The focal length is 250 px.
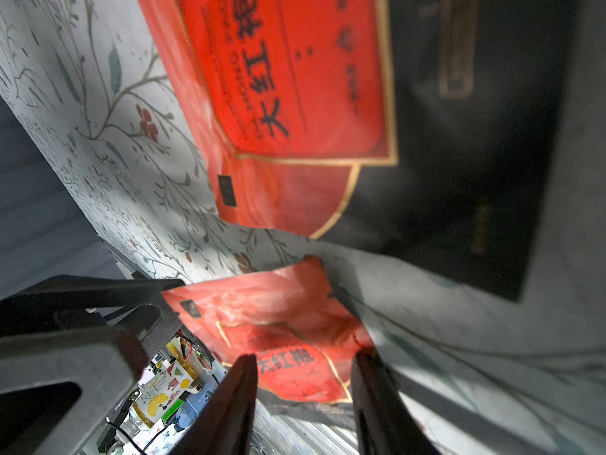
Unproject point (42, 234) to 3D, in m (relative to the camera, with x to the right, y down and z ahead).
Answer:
(-0.482, 0.012, 0.478)

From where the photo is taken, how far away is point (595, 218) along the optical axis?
0.117ft

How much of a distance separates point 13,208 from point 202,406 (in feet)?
1.988

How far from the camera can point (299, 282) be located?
93mm

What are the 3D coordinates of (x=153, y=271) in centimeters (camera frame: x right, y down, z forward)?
(-17.7, 4.9, 30.6)

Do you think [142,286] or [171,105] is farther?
[142,286]

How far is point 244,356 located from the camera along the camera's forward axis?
0.300 ft

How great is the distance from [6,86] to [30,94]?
0.123 metres

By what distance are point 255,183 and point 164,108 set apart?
0.050 m

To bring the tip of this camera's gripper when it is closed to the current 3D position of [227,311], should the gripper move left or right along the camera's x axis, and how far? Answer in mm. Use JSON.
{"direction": "left", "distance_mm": 37}

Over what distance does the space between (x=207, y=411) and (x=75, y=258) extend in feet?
2.069

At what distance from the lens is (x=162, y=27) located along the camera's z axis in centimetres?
6.8

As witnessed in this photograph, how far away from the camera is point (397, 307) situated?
7.0 centimetres

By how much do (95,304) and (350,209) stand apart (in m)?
0.149

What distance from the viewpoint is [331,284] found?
0.084 meters

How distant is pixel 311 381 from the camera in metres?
0.115

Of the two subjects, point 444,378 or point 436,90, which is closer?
point 436,90

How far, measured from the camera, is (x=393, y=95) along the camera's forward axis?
0.043 metres

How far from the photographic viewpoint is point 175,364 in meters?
0.673

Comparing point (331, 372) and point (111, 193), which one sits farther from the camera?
point (111, 193)

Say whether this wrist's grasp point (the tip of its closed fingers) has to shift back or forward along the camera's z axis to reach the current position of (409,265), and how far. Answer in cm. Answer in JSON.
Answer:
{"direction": "back", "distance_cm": 3.6}

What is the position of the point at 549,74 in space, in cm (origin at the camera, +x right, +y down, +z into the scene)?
(3.1, -1.8, 3.1)

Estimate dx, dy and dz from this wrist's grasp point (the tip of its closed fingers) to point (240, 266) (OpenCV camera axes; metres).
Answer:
(-0.033, -0.031, 0.032)

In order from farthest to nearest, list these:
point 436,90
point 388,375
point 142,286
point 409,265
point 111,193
point 111,193, point 142,286, point 388,375, point 409,265, point 436,90

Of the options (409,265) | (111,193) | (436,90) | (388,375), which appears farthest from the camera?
(111,193)

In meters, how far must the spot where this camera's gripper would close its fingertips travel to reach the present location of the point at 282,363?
0.024
